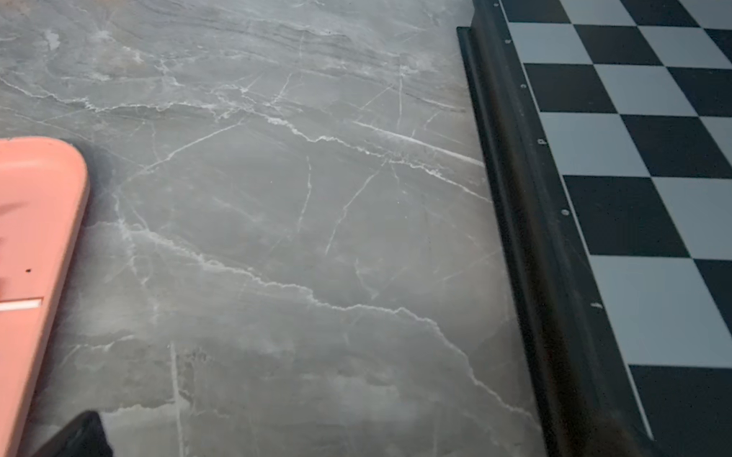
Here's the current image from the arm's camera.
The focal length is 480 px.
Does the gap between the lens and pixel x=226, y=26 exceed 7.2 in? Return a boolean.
true

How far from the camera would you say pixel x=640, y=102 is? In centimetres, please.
22.2 cm

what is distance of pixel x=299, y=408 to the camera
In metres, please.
0.178 m

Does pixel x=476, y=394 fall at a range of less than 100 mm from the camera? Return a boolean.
false

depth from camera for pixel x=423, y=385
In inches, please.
7.3 in

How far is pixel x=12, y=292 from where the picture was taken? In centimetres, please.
19.1 cm

